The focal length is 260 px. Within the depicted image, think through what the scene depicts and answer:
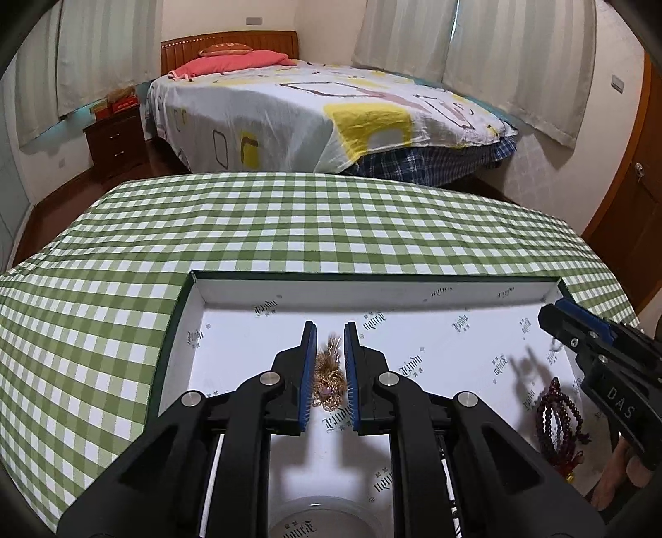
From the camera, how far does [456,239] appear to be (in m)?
0.272

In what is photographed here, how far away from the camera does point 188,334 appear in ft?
0.459

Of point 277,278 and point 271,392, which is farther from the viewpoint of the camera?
point 277,278

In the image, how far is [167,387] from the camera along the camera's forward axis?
107mm

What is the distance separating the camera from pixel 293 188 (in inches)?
12.85

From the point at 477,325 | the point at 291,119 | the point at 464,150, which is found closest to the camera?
the point at 477,325

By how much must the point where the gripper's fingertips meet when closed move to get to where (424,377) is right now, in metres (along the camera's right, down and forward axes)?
(0.062, 0.038, 0.019)

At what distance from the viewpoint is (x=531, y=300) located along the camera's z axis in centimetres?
19.8

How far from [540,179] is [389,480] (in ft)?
5.659

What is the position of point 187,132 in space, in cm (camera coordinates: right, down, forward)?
(-57.6, -53.6, 79.6)

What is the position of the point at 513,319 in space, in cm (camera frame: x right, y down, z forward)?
(16.4, 4.8, 18.5)

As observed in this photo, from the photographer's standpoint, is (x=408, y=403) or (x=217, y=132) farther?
(x=217, y=132)

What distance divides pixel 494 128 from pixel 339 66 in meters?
1.464

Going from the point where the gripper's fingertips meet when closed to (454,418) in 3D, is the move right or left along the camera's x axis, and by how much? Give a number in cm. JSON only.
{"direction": "right", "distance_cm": 3.5}

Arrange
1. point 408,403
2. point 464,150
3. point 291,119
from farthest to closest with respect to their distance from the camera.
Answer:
point 464,150, point 291,119, point 408,403

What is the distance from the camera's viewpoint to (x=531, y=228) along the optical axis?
337 millimetres

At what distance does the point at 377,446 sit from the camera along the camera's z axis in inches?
4.65

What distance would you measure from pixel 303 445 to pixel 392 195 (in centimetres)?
31.0

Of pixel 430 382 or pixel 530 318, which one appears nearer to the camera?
pixel 430 382

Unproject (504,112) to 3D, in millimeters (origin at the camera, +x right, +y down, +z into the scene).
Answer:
(990, -881, 1004)

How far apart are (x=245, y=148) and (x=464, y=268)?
0.508 metres

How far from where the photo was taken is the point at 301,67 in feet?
4.498

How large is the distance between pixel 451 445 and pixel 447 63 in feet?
6.118

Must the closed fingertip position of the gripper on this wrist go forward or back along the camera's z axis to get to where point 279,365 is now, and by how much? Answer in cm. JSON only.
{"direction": "back", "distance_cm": 4.8}

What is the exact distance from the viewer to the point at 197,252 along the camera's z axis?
0.214 m

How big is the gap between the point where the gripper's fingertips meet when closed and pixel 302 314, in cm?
4.9

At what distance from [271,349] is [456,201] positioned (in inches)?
13.53
